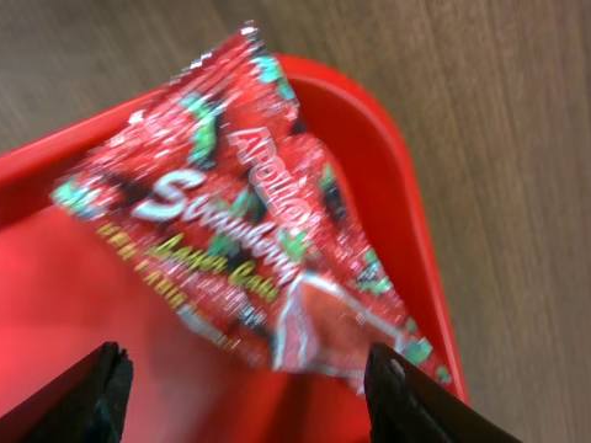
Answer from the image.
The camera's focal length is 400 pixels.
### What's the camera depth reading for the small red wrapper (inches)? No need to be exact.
around 4 inches

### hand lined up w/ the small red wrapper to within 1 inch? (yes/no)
no

